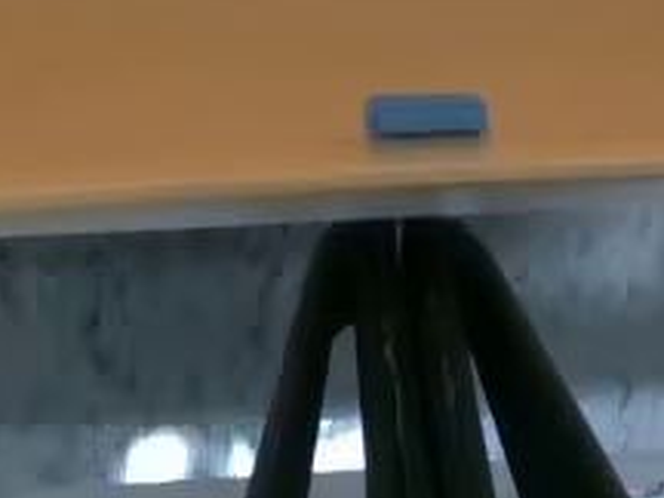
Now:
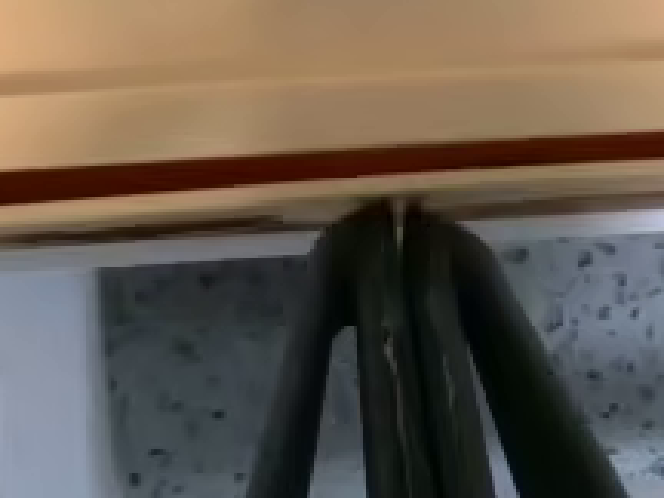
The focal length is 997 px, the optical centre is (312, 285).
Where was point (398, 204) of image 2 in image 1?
on the gripper
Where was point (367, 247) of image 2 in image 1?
on the gripper
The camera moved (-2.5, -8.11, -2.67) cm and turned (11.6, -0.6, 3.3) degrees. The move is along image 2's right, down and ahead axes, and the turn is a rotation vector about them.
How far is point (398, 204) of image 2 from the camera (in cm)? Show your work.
In image 1: it moves with the camera, so can't triangulate
Estimated depth ≈ 11.2 cm
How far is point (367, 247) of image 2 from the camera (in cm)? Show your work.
In image 1: it moves with the camera, so can't triangulate
Estimated depth ≈ 10.8 cm
